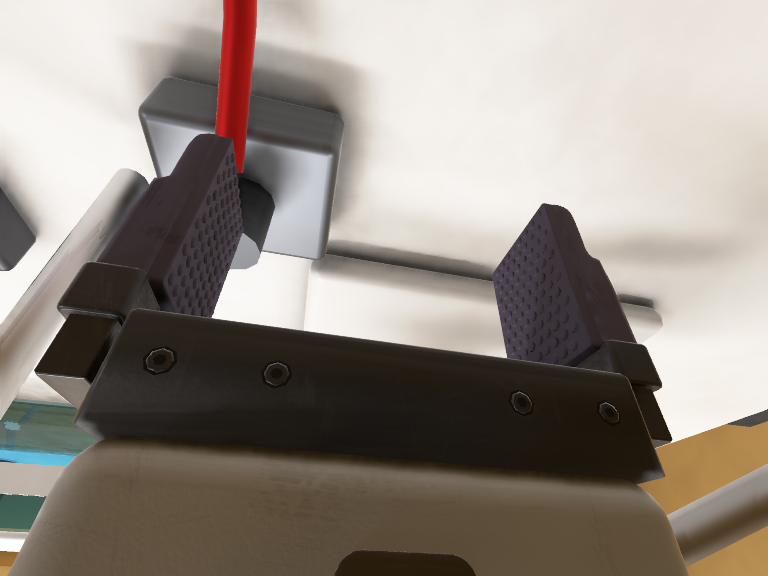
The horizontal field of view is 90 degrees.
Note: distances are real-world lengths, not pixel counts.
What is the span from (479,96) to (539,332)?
221mm

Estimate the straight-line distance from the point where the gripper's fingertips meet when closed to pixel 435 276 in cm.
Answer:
28.5

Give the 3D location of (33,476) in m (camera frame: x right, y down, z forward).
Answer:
(-0.642, 0.345, 0.697)

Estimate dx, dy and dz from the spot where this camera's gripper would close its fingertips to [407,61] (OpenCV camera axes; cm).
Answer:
(1.6, -12.8, 12.6)

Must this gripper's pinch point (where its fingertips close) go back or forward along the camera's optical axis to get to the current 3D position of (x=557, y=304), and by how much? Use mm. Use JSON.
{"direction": "back", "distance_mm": 24}

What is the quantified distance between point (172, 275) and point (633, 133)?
0.34m

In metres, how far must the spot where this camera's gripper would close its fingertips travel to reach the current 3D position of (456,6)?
0.18

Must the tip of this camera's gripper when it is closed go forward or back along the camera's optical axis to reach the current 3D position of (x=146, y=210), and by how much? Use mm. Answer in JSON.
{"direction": "back", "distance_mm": 45}

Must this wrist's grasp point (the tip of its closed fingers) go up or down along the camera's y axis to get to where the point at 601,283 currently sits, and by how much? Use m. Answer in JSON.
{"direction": "down", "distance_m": 0.023}

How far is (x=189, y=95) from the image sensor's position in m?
0.25

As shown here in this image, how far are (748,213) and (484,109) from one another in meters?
0.28

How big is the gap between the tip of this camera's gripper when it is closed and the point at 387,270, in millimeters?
270

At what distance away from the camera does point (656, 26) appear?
236mm

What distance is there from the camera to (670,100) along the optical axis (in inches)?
10.66

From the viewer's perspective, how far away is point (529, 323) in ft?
0.39

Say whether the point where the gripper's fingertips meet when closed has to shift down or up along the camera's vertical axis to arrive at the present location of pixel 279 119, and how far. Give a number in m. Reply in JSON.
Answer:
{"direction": "up", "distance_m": 0.091}

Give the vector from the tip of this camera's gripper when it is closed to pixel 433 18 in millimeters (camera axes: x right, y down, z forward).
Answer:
(31, -143, 106)

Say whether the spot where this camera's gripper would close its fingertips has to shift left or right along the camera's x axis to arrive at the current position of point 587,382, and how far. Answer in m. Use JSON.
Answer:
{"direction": "right", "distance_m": 0.040}

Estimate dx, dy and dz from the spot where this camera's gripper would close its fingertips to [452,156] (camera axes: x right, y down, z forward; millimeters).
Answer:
(56, -83, 182)

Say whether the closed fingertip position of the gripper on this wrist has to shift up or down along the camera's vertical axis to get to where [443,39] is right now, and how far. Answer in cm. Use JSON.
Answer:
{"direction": "up", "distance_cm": 13.6}
